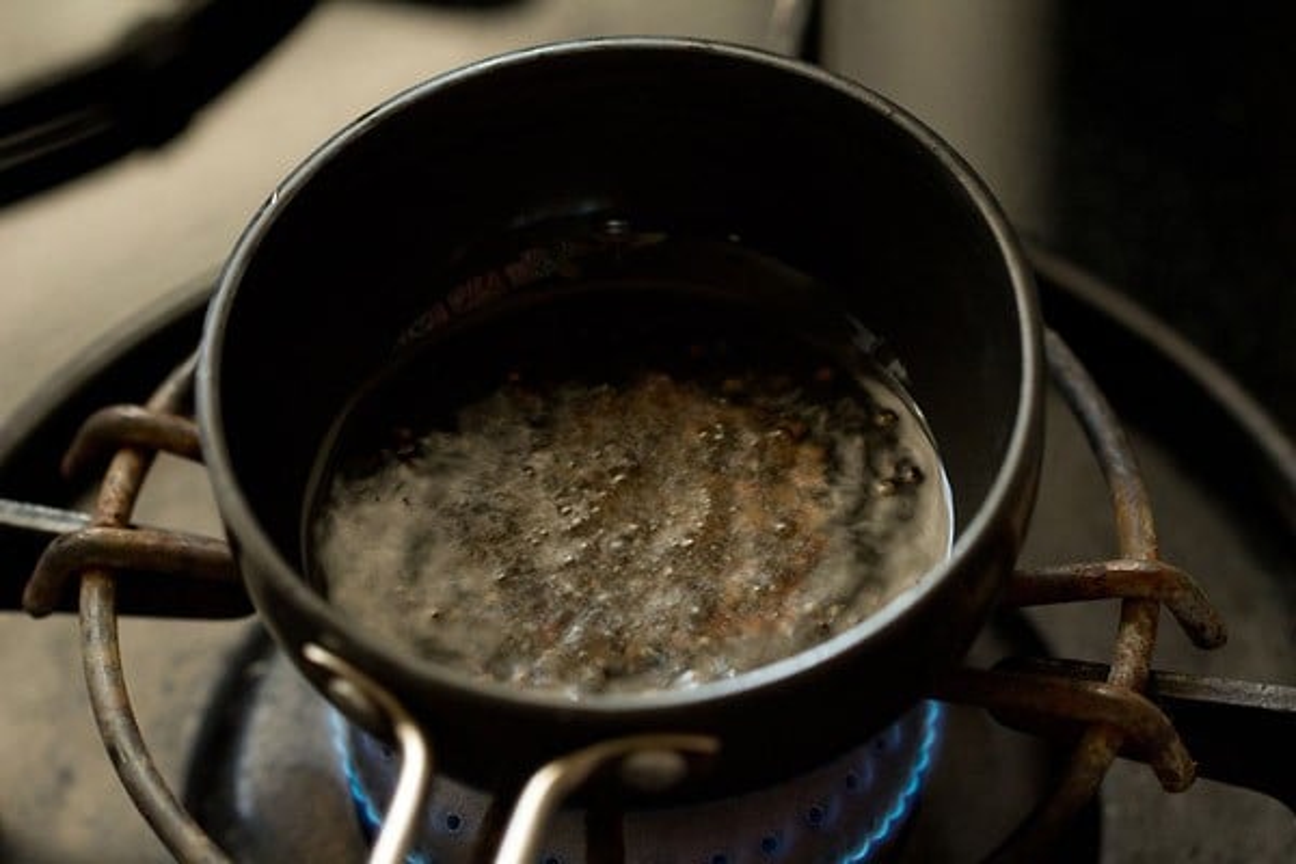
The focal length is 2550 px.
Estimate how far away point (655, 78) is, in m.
0.47
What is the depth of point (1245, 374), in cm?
53.5
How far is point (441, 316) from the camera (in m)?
0.51
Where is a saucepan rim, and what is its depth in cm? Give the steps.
Location: (657, 698)
Edge pixels: (204, 426), (1040, 368)
Size in pixels = √((1040 - 204)² + (426 - 368)²) = 838 px
Actual size ≈ 13.0 cm
Depth = focal length × actual size / size in pixels = 2550 × 13.0 / 838 = 39.6 cm
